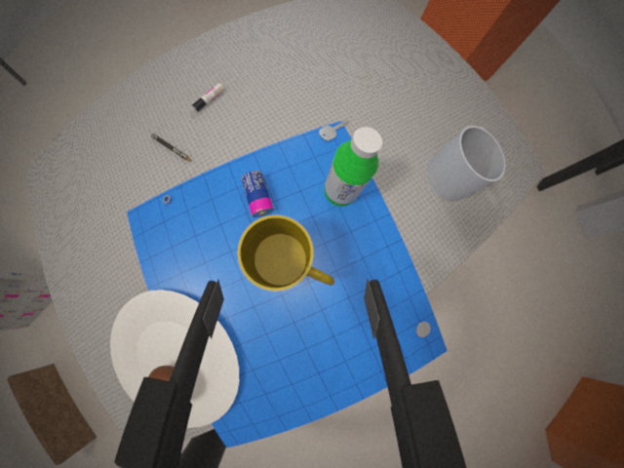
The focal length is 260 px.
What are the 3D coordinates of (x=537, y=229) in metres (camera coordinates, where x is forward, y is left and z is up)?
(1.174, -1.346, 0.026)

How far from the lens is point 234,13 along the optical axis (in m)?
1.28

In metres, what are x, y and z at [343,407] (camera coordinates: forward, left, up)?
(0.349, -0.049, -0.270)

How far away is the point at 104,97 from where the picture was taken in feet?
1.34

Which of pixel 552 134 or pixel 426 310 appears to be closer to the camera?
pixel 426 310

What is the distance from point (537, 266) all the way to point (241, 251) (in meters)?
1.64

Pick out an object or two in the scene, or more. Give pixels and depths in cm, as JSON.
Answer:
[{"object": "pencil", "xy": [171, 147], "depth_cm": 39.1}, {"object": "coin", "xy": [423, 329], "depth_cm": 37.6}, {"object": "key", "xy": [331, 131], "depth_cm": 41.8}, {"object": "bottle", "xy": [353, 167], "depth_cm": 27.7}, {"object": "battery", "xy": [256, 193], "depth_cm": 36.1}, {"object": "plate", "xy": [160, 341], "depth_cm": 34.2}]

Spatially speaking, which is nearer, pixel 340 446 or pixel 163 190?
pixel 163 190

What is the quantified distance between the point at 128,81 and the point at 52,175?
0.888 feet

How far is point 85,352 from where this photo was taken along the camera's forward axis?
0.33m

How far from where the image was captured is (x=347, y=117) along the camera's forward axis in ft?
1.41

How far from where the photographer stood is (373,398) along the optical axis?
3.194ft

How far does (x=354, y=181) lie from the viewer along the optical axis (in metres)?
0.30

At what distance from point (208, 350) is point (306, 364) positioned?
0.485 feet

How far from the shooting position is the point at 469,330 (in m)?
1.05

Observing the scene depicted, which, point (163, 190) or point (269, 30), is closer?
point (163, 190)

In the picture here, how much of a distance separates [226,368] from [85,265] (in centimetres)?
31.8

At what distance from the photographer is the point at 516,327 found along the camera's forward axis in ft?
3.50
